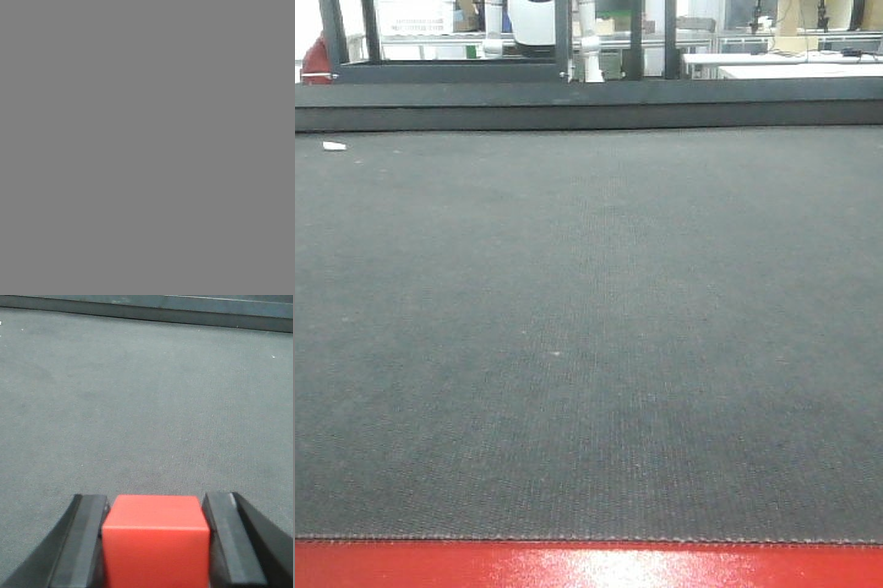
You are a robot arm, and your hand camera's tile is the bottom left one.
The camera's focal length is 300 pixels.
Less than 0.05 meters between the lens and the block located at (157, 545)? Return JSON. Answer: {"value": false}
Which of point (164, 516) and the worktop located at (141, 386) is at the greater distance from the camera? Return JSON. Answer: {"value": "worktop located at (141, 386)"}
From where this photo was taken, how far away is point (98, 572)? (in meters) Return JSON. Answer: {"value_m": 0.079}
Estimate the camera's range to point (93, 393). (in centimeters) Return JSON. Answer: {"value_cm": 62.3}
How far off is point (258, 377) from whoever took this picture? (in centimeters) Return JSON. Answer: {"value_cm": 66.1}
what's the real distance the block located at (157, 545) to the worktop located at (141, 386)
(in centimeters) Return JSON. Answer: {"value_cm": 56.5}
